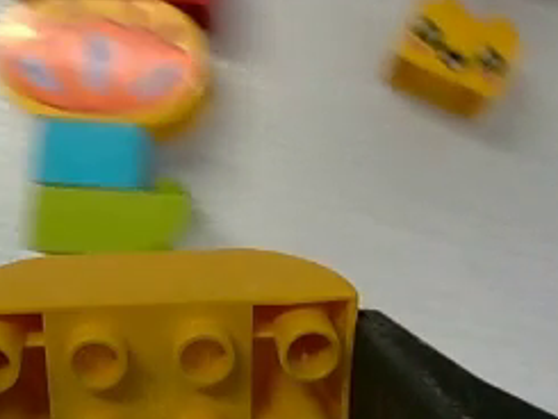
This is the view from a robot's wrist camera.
Prompt: What is the distance between the camera and the small yellow face cube seen at column 456, row 58?
A. 48.4 centimeters B. 24.5 centimeters
Response: B. 24.5 centimeters

Prompt: Is the breadth of the blue brick seen at column 80, row 153 smaller than 3 centimeters?
A. No B. Yes
Response: B. Yes

Prompt: How long is the blue brick seen at column 80, row 153 physically?
A. 3.2 centimeters B. 5.4 centimeters
Response: A. 3.2 centimeters

Prompt: In this image, is the small yellow face cube seen at column 456, row 58 narrower than 7 centimeters?
A. Yes B. No
Response: A. Yes

